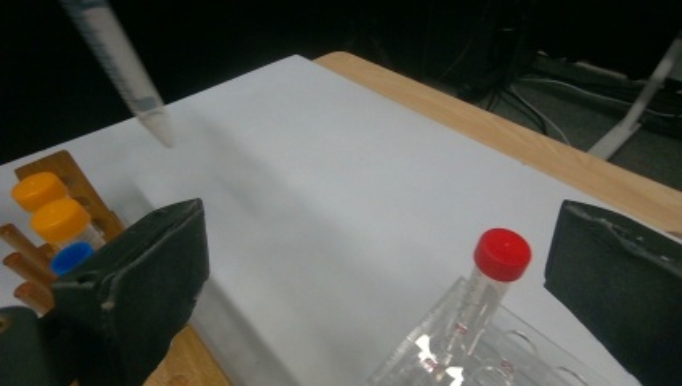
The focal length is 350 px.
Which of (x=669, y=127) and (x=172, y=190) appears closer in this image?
(x=172, y=190)

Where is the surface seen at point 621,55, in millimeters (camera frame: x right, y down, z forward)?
(1391, -679, 1718)

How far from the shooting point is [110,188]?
36.2 centimetres

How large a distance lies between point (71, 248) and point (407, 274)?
0.717 feet

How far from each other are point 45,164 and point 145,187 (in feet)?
0.359

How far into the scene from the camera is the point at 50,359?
0.048m

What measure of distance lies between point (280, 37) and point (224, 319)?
3.709 feet

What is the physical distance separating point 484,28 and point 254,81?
3.937 feet

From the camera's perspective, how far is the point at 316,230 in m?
0.315

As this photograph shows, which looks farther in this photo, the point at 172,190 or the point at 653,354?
the point at 172,190

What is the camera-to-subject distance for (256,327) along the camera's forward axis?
25.3cm

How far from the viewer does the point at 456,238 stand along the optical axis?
304 mm

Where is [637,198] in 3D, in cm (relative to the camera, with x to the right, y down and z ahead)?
(30.7, 0.6, 35.8)

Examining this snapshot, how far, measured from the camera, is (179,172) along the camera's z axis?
0.379 meters

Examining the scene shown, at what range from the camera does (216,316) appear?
0.260m

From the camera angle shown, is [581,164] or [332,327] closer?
[332,327]

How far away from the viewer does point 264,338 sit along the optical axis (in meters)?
0.247

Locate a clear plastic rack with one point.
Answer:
(484, 356)
